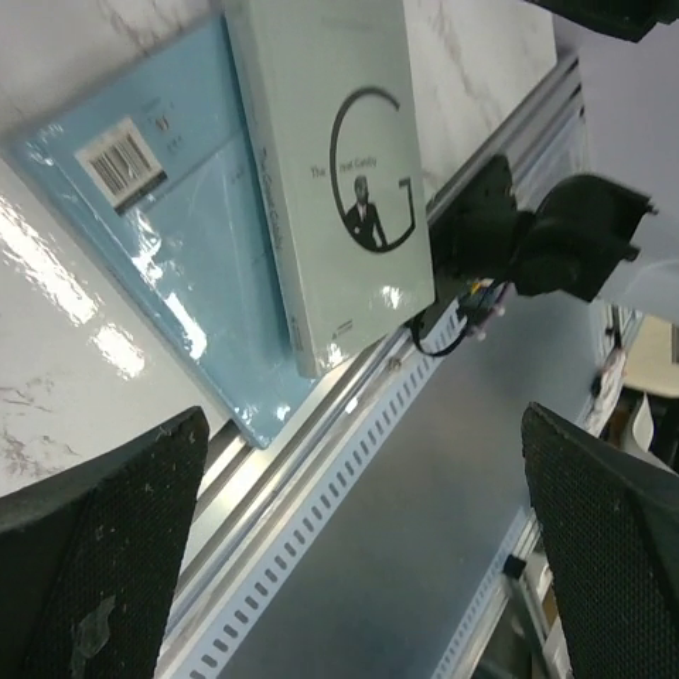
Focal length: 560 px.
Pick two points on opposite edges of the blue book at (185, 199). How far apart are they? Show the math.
Actual span ≈ 21.0 cm
Edges: (114, 82), (306, 396)
Span in the image = √((306 − 114)² + (396 − 82)²) = 368 px
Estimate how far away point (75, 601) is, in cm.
8.2
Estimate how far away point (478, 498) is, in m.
0.653
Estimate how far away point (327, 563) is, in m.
0.446
